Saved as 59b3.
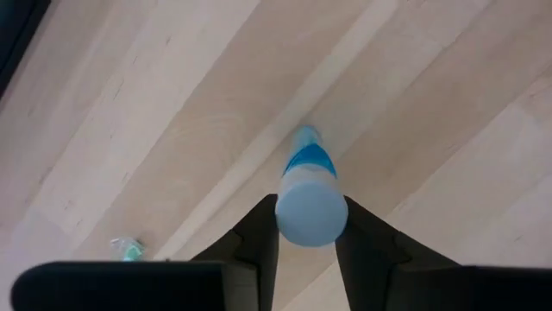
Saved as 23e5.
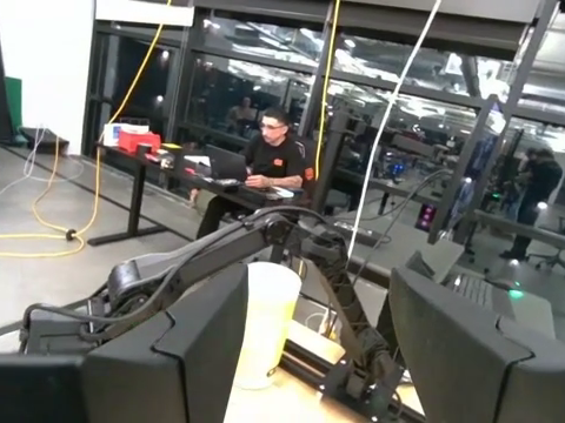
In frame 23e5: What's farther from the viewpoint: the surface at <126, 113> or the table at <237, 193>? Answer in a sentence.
For the surface at <126, 113> versus the table at <237, 193>, the deeper object is the surface at <126, 113>.
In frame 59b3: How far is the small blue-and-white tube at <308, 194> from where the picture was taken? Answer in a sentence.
The distance from the camera to the small blue-and-white tube at <308, 194> is 0.082 m.
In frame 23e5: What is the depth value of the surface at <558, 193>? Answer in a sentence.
The camera sees the surface at <558, 193> at a depth of 3.157 m.
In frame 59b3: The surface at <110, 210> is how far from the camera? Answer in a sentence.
Looking through the camera, the surface at <110, 210> is about 0.195 m away.
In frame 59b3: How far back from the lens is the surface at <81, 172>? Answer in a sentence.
The distance from the camera to the surface at <81, 172> is 0.191 m.
